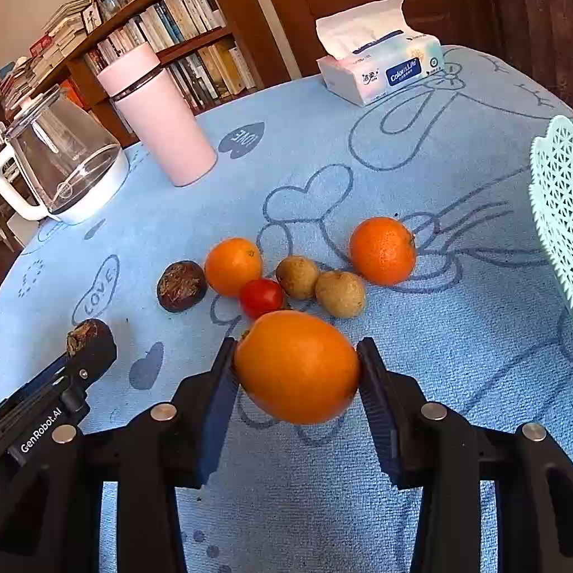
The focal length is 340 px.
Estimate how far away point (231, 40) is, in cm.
97.0
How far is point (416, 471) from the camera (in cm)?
6.1
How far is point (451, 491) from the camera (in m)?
0.049
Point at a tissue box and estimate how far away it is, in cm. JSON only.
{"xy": [384, 66], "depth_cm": 31.4}
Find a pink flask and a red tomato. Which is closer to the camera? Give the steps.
Pink flask: at (142, 91), depth ≈ 28.2 cm
Red tomato: at (260, 297), depth ≈ 19.3 cm
Comparison: 19.3 < 28.2
Closer: red tomato
